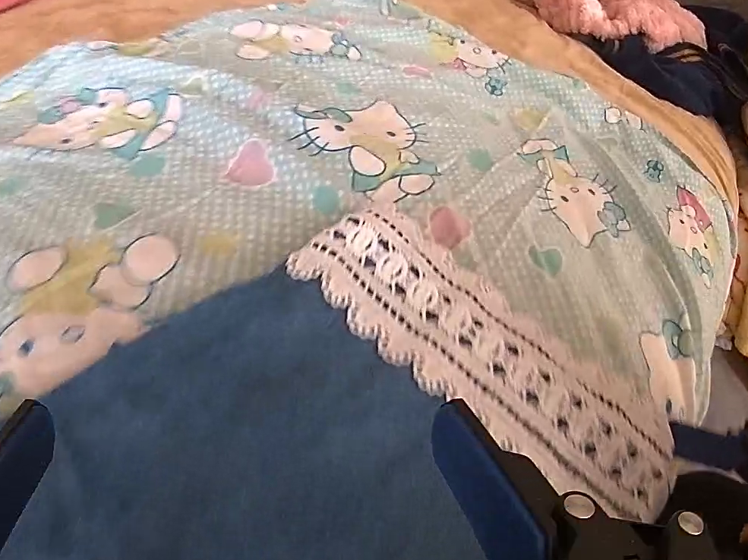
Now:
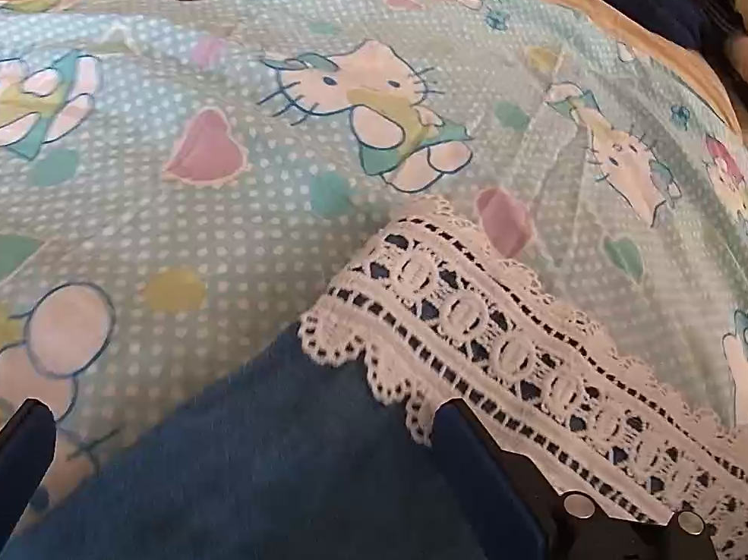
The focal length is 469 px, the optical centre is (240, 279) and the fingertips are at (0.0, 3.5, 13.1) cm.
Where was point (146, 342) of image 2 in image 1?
[197, 269]
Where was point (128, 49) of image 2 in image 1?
[204, 93]
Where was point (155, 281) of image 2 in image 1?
[208, 239]
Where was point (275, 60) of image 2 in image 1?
[305, 111]
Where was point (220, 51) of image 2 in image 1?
[267, 101]
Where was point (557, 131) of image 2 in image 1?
[517, 174]
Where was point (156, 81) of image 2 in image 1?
[221, 118]
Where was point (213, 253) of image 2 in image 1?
[246, 227]
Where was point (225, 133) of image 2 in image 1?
[264, 157]
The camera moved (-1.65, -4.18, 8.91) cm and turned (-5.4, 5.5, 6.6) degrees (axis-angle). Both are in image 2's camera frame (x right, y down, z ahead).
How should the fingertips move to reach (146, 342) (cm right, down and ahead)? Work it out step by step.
In image 1: (197, 269)
Lens distortion: small
With the camera's turn undone = (197, 269) rotated by (5.4, -5.5, -6.6) degrees = (147, 232)
Disparity in y = 232 − 342 = -110 px
Pixels from centre = 232 − 279 = -47 px
Depth = (focal length × move down − pixels from centre × move ahead) ÷ disparity = (469 × (-4.18) − (-47) × 8.91) ÷ (-110) = (-1960.42 − (-418.77)) ÷ (-110) = -1541.65 ÷ (-110) = 14.0 cm
Right of the camera = (x − centre x) × depth ÷ focal length = (146 − 240) × 14.0 ÷ 469 = -2.8 cm
Down from the camera = (y − centre y) × depth ÷ focal length = (342 − 279) × 14.0 ÷ 469 = 1.9 cm
Offset = (right, down, depth) − fingertips = (-2.8, 1.9, 14.0) − (0.0, 3.5, 13.1) = (-2.8, -1.6, 0.9) cm
Between the fingers? maybe
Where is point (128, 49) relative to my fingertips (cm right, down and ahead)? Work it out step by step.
In image 1: (204, 93)
Lens distortion: too large to triangulate
Estimated depth ≈ 20.9 cm
Right of the camera ≈ -5.5 cm
Down from the camera ≈ -11.5 cm
Offset = (right, down, depth) − fingertips = (-5.5, -11.5, 20.9) − (0.0, 3.5, 13.1) = (-5.5, -15.0, 7.8) cm
Between the fingers? no
